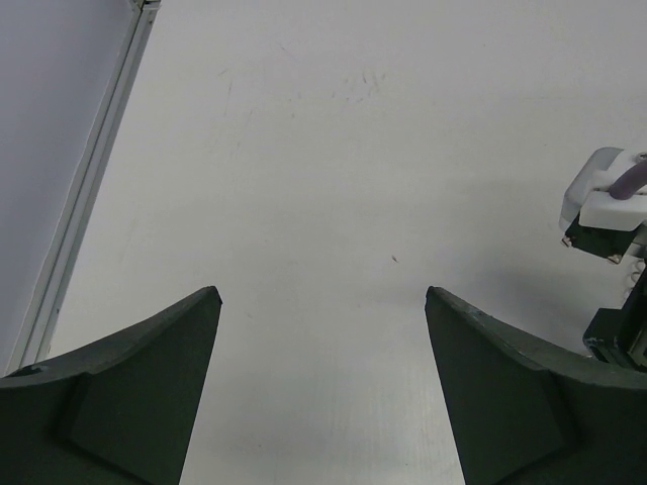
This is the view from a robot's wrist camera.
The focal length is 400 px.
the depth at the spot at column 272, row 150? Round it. About 39 centimeters.
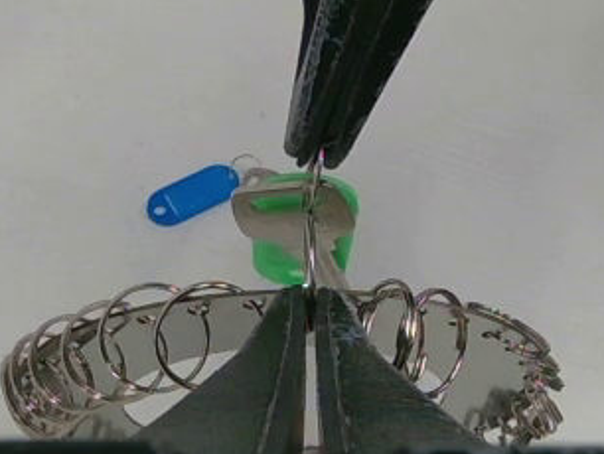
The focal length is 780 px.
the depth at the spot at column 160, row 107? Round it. About 42 centimeters.
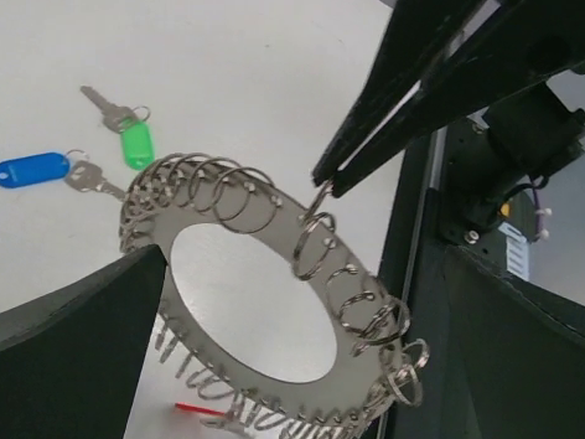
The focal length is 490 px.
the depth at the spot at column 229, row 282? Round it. About 36 centimeters.
